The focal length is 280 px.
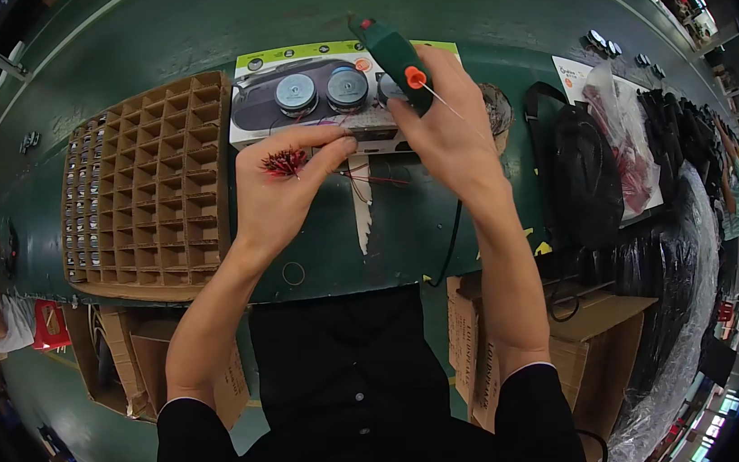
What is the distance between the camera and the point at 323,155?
0.22 meters

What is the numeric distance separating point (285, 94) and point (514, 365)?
420 mm

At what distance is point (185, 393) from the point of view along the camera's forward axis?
9.68 inches

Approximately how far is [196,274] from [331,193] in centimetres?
22.6

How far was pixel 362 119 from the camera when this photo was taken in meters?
0.28

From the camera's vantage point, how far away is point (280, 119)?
0.27 meters

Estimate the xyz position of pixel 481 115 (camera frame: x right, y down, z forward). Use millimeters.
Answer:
(93, -92, 198)

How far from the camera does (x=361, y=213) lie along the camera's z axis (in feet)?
1.27

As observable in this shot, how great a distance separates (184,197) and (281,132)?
219mm

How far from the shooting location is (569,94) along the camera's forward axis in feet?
1.38

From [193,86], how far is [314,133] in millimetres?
290

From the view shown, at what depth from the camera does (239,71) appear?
0.895 ft

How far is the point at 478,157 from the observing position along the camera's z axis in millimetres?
200

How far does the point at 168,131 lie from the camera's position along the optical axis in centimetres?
33.1

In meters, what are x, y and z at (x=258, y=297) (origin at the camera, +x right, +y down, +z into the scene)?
(-0.158, 0.097, 0.367)

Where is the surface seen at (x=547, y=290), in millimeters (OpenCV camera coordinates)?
(540, 186, 699)
